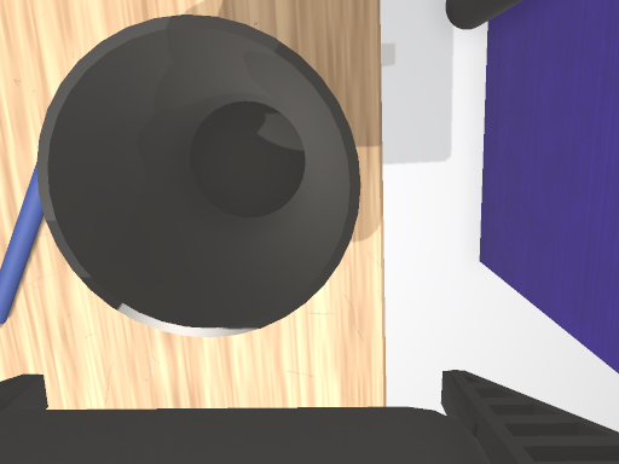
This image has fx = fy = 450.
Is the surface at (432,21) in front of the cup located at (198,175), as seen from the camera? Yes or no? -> No.
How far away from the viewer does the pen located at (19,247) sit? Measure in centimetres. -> About 22.7 centimetres.
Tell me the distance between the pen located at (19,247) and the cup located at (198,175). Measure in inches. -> Best guess: 3.8 inches.
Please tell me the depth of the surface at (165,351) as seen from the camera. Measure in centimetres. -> The camera is 25.1 centimetres from the surface at (165,351).
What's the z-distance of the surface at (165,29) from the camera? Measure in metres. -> Around 0.117 metres.
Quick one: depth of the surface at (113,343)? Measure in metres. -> Maybe 0.250 metres.
